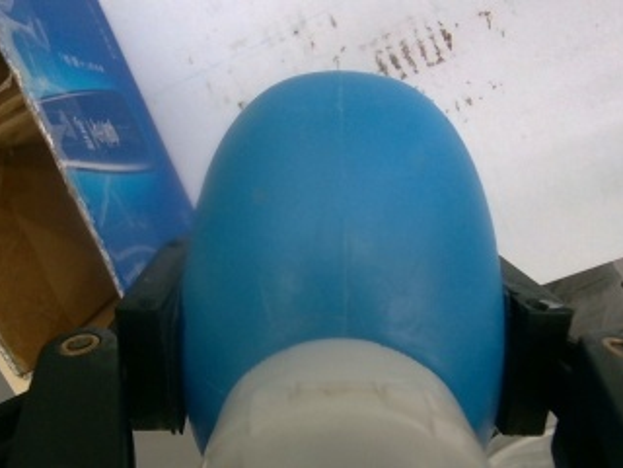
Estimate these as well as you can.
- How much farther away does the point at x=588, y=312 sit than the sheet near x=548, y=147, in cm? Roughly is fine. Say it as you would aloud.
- Fifteen centimetres
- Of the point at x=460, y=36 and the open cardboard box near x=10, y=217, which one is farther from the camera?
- The point at x=460, y=36
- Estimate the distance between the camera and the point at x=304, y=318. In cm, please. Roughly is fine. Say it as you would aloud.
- Seven centimetres
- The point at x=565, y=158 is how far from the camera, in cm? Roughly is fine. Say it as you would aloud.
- Thirty-nine centimetres
